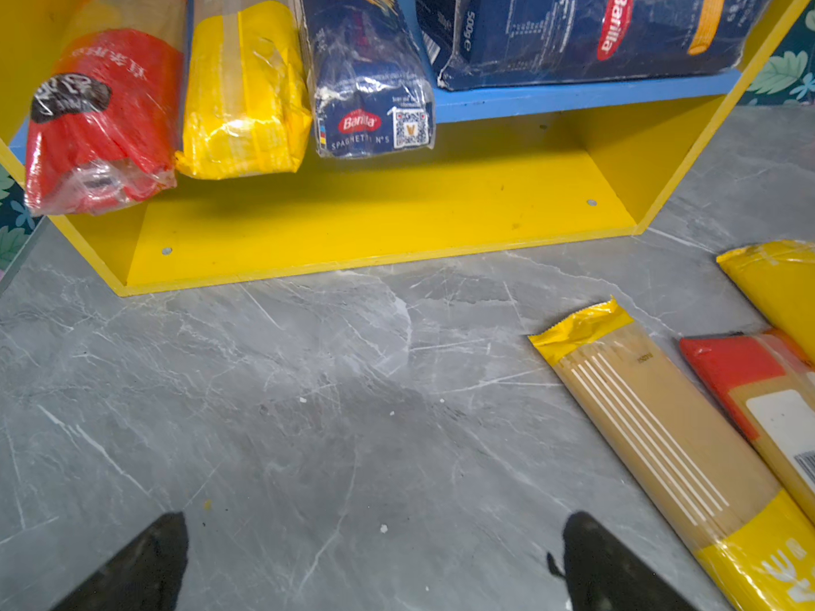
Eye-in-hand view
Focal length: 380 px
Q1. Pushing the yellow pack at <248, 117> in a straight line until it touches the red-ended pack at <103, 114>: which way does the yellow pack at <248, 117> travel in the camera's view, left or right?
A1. left

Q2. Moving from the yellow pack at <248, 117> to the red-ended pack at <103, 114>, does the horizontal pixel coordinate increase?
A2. no

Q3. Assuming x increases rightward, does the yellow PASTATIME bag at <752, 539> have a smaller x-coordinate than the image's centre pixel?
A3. no

